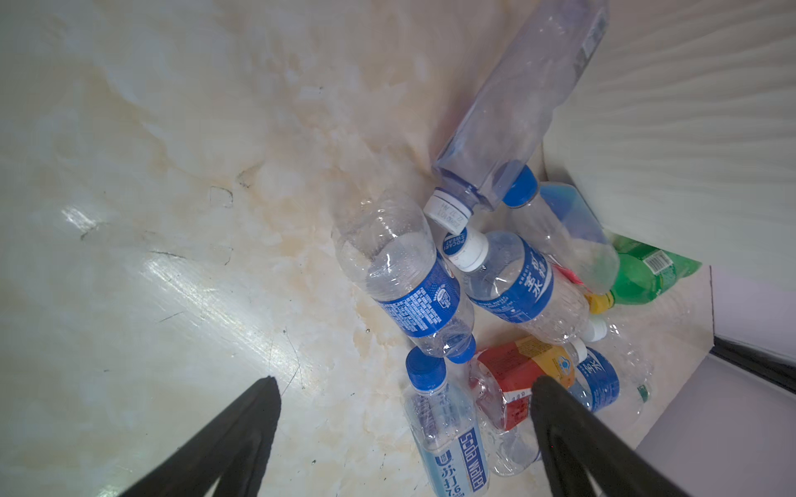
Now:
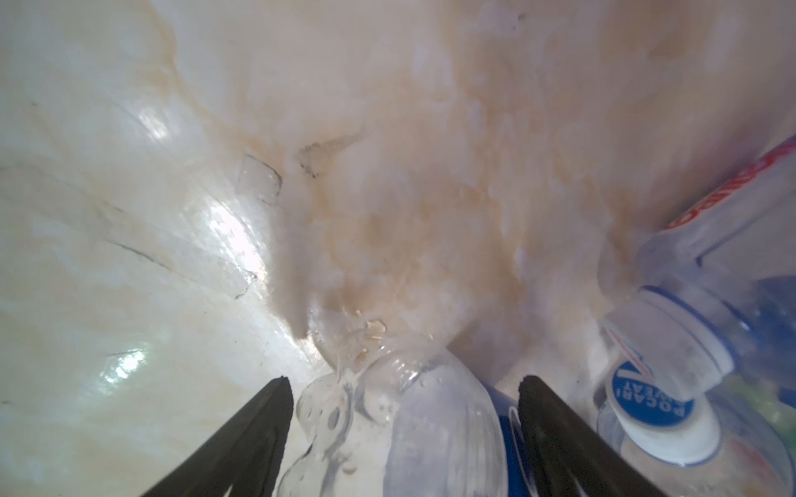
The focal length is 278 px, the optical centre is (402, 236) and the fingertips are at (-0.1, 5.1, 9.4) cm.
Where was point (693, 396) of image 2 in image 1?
[459, 230]
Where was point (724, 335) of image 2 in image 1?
[461, 199]
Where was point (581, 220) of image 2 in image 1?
[396, 167]
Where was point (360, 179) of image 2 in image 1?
[272, 181]
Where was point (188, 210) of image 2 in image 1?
[188, 223]
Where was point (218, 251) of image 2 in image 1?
[209, 240]
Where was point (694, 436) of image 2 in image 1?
[469, 248]
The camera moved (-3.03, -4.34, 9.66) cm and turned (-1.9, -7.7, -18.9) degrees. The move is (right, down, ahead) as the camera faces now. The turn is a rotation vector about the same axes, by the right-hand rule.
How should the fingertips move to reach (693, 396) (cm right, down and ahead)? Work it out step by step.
Match in image 1: (459, 230)
Lens distortion: small
Corrected for the turn = (459, 230) rotated by (1.9, 7.7, 18.9) degrees = (499, 246)
Shift in x = 499 - 693 = -194 px
Pixels from centre = 499 - 402 = 97 px
Depth = (focal length * move right - pixels from centre * move ahead) / shift = (278 * (-3.03) - 97 * 9.66) / (-194) = (-842.34 - 937.02) / (-194) = -1779.36 / (-194) = 9.2 cm
Right of the camera ~ 9.6 cm
Down from the camera ~ 5.0 cm
From the fingertips = (right, down, depth) - fingertips = (9.6, 5.0, 9.2) - (-0.1, 5.1, 9.4) = (9.7, -0.1, -0.2) cm
Would the fingertips close on that exact spot? no
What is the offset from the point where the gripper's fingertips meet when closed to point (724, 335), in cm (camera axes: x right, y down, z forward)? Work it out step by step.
Match in image 1: (461, 199)
Lens distortion: small
Corrected for the turn = (461, 199) rotated by (1.9, 7.7, 18.9) degrees = (512, 216)
Shift in x = 512 - 724 = -212 px
Pixels from centre = 512 - 402 = 110 px
Depth = (focal length * move right - pixels from centre * move ahead) / shift = (278 * (-3.03) - 110 * 9.66) / (-212) = (-842.34 - 1062.6) / (-212) = -1904.94 / (-212) = 9.0 cm
Right of the camera ~ 10.4 cm
Down from the camera ~ 3.0 cm
From the fingertips = (right, down, depth) - fingertips = (10.4, 3.0, 9.0) - (-0.1, 5.1, 9.4) = (10.5, -2.1, -0.4) cm
Would the fingertips close on that exact spot? no
